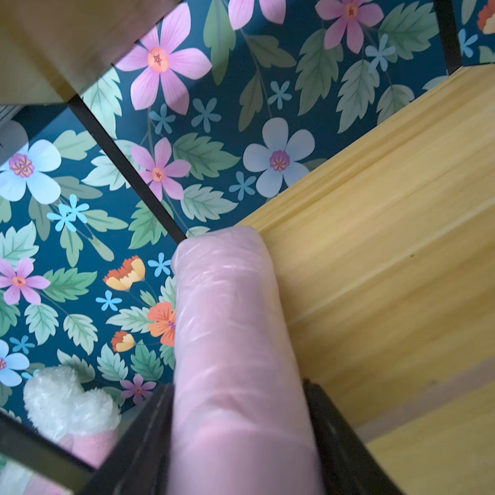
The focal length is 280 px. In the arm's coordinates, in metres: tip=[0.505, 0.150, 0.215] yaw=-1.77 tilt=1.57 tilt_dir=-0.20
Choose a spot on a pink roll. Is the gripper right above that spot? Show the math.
Pink roll: at (243, 449)
Where the gripper would land: (244, 401)
Error right in the picture ≈ 0.009 m
Error up in the picture ≈ -0.024 m
Picture right, in the arm's axes = (cos(yaw), sin(yaw)) = (cos(-1.77), sin(-1.77)) = (-0.198, -0.980)
Picture up, in the arm's axes = (-sin(yaw), cos(yaw)) = (0.980, -0.198)
Move = error right * picture right + error up * picture up = 0.009 * (-0.198, -0.980) + (-0.024) * (0.980, -0.198) = (-0.025, -0.004) m
New position = tip + move = (0.505, 0.150) + (-0.025, -0.004) = (0.480, 0.146) m
Distance to move = sqrt((-0.025)^2 + (-0.004)^2) = 0.025 m
Lined up (within 0.02 m)? 0.025 >= 0.02, so no
